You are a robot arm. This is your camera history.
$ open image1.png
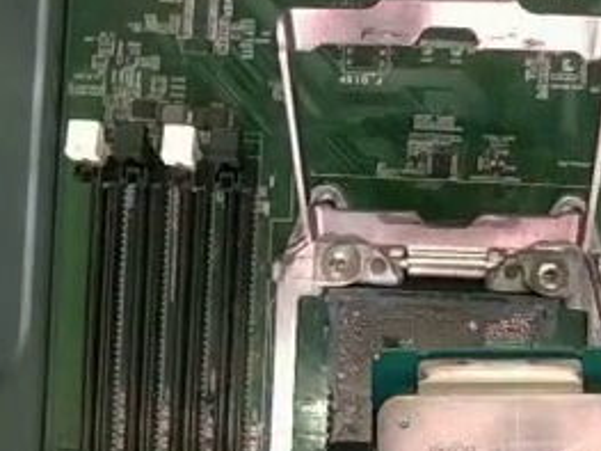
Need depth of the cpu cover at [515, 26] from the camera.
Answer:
Around 0.194 meters
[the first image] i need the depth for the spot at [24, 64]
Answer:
Around 0.207 meters
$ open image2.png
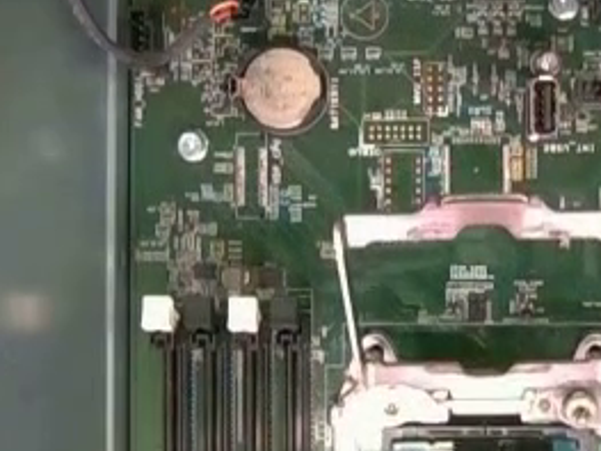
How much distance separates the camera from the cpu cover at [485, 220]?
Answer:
Around 0.221 meters
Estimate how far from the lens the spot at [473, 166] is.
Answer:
Around 0.225 meters
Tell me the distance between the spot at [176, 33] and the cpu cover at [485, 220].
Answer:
Around 0.092 meters
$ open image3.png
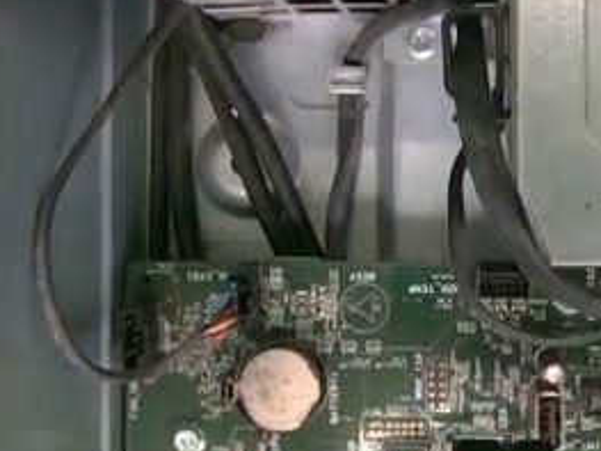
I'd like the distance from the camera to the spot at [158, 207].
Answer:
Around 0.249 meters
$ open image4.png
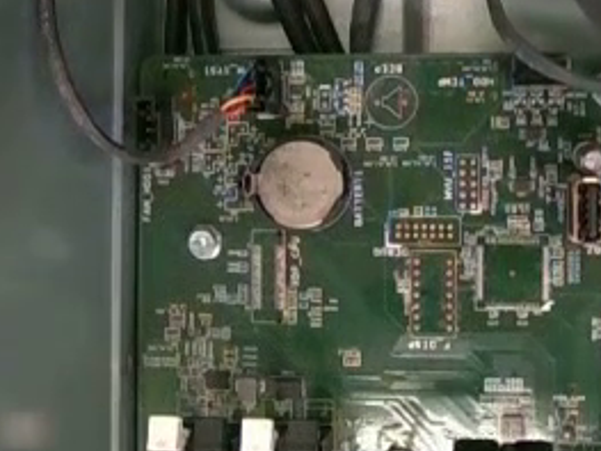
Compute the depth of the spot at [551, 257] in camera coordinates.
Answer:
Around 0.204 meters
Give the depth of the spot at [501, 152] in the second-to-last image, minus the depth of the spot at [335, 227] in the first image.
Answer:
-0.056 meters
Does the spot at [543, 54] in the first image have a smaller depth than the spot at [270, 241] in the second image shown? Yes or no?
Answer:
Yes
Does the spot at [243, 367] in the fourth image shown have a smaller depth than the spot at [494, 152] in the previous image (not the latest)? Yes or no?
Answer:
No
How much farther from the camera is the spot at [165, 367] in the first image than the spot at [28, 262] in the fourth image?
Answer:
0.034 meters
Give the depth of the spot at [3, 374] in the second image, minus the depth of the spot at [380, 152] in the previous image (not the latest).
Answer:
-0.050 meters
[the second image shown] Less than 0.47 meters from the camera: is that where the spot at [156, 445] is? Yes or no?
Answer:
Yes
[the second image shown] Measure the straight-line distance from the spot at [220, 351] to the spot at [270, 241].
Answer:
Around 0.029 meters
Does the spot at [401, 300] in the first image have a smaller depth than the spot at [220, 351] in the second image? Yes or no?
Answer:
Yes
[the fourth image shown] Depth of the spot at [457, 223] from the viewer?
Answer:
Around 0.208 meters
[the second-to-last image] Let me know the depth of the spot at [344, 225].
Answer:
Around 0.241 meters
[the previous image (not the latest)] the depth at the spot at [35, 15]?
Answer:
Around 0.194 meters
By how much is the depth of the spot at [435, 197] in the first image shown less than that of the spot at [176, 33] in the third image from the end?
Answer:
0.032 meters
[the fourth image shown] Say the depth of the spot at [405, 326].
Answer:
Around 0.212 meters
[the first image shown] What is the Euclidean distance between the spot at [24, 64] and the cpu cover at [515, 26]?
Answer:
Around 0.108 meters
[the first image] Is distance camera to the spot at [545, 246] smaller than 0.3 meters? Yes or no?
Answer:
Yes
